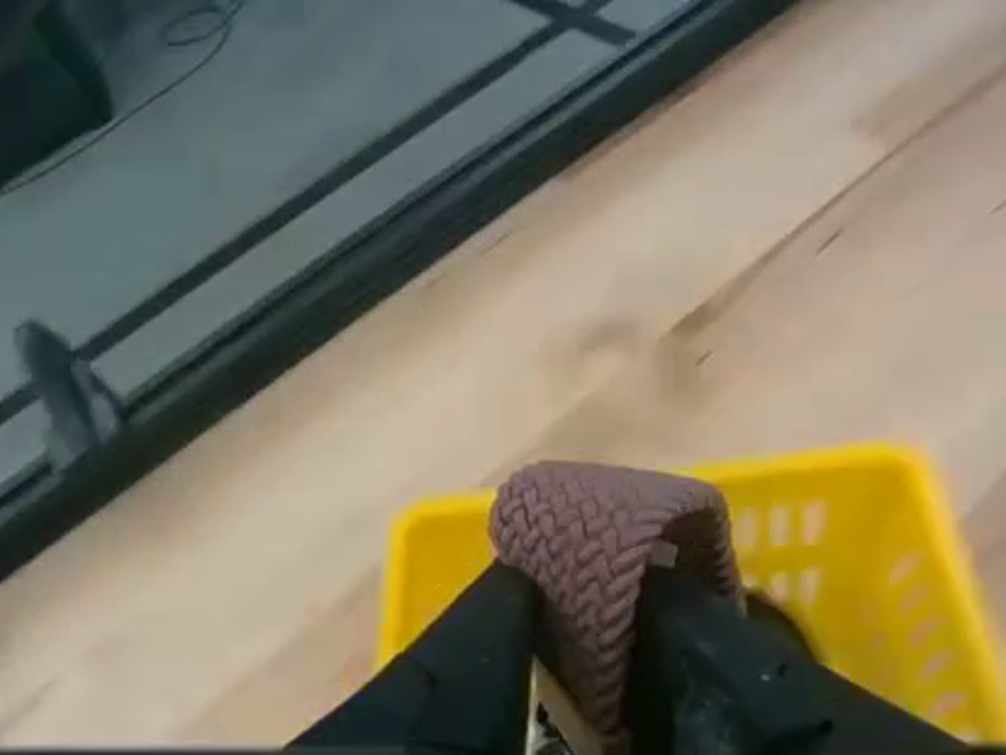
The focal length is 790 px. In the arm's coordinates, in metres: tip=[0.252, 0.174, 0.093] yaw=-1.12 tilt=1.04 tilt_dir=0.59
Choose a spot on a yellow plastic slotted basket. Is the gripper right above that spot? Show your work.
Yellow plastic slotted basket: at (865, 527)
Spot straight below the gripper: (577, 583)
Offset right in the image ≈ 0.054 m
Offset up in the image ≈ 0.035 m
Image right, in the arm's axes = (cos(yaw), sin(yaw)) = (cos(-1.12), sin(-1.12)) = (0.436, -0.900)
Image up, in the arm's axes = (-sin(yaw), cos(yaw)) = (0.900, 0.436)
Move = offset right × image right + offset up × image up = 0.054 × (0.436, -0.900) + 0.035 × (0.900, 0.436) = (0.055, -0.033) m
Target = tip + move = (0.252, 0.174) + (0.055, -0.033) = (0.307, 0.141) m
Length of the move = √(0.055² + (-0.033)²) = 0.064 m
Lined up (within 0.02 m)? 0.064 ≥ 0.02, so no
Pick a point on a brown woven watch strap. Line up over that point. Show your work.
Brown woven watch strap: at (602, 573)
Spot straight below the gripper: (577, 583)
Offset right in the image ≈ 0.006 m
Offset up in the image ≈ -0.008 m
Image right, in the arm's axes = (cos(yaw), sin(yaw)) = (cos(-1.12), sin(-1.12)) = (0.436, -0.900)
Image up, in the arm's axes = (-sin(yaw), cos(yaw)) = (0.900, 0.436)
Move = offset right × image right + offset up × image up = 0.006 × (0.436, -0.900) + (-0.008) × (0.900, 0.436) = (-0.005, -0.009) m
Target = tip + move = (0.252, 0.174) + (-0.005, -0.009) = (0.247, 0.165) m
Length of the move = √((-0.005)² + (-0.009)²) = 0.010 m
Lined up to begin with (within 0.02 m)? 0.010 < 0.02, so yes
